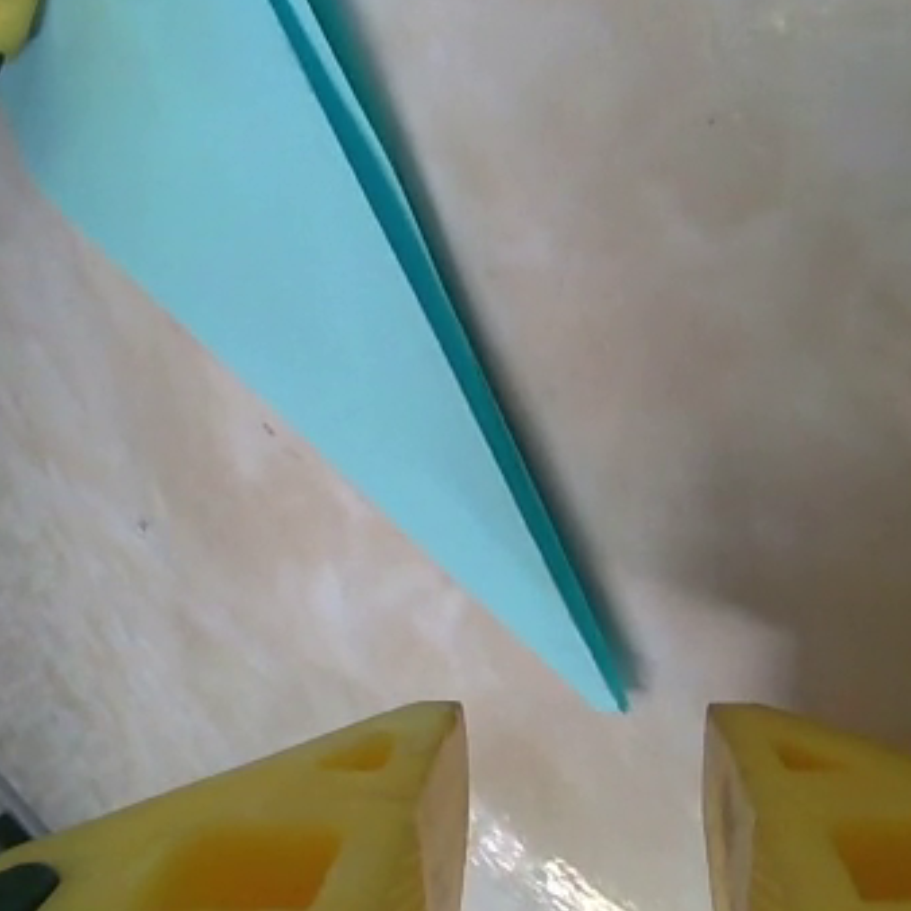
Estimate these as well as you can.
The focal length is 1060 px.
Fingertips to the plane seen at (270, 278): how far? Approx. 2.9 inches.
